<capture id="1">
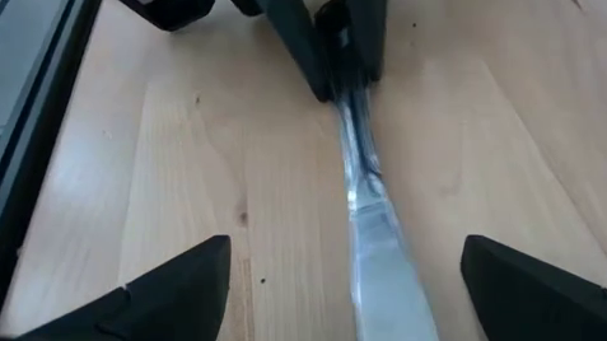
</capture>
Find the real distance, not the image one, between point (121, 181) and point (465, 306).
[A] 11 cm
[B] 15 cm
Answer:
A
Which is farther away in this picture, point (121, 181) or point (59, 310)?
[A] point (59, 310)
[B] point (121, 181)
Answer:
B
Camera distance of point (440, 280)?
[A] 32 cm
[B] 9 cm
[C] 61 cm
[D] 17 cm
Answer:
B
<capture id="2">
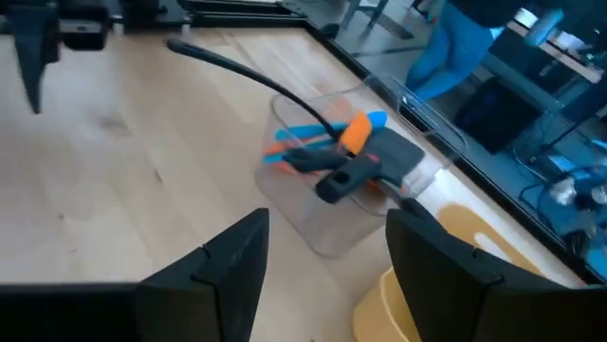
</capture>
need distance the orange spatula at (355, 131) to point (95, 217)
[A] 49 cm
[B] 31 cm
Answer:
B
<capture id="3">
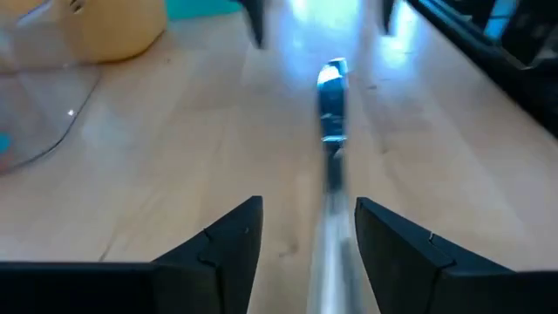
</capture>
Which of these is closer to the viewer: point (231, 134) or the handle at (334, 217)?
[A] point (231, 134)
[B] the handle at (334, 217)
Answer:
B
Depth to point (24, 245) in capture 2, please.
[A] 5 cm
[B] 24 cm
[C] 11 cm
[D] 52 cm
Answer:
B
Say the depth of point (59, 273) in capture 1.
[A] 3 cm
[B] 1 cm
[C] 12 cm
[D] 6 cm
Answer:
C
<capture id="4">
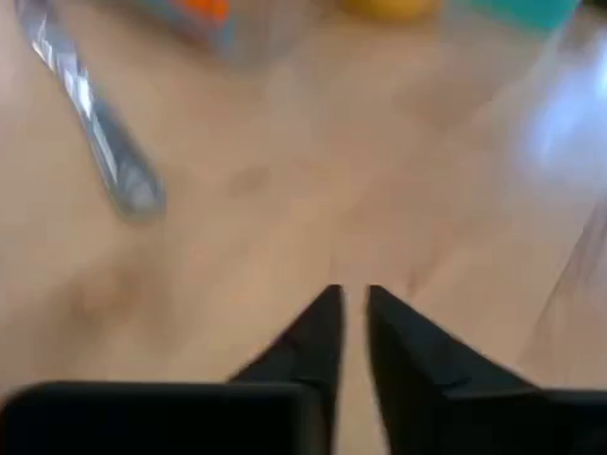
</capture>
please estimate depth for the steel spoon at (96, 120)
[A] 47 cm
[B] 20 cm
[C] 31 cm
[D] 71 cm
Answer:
B
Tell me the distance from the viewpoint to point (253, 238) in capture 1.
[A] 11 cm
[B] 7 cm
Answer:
A
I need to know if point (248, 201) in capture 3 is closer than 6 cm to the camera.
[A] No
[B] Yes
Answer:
A
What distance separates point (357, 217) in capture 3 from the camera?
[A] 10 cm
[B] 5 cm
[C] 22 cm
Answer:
A
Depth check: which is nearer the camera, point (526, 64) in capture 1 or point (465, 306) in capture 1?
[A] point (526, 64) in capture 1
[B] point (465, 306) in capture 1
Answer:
B
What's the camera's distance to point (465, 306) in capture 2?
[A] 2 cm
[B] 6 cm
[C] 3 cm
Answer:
B
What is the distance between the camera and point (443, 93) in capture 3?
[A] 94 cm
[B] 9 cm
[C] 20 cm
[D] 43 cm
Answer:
C
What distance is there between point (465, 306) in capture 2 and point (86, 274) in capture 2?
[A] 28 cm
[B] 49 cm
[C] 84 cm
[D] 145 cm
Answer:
A
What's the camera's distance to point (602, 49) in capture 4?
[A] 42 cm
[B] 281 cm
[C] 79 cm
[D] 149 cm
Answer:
A
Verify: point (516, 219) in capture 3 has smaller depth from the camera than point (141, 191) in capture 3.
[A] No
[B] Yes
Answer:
B
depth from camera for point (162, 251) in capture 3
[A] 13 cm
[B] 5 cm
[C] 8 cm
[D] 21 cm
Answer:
A
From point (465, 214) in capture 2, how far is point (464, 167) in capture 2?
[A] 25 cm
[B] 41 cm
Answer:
A
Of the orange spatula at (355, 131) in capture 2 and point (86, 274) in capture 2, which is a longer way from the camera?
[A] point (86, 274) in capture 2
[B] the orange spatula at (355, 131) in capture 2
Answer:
B
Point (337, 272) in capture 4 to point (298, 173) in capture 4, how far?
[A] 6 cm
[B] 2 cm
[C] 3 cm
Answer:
A
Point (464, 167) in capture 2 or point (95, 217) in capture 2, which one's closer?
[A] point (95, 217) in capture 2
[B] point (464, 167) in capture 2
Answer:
A
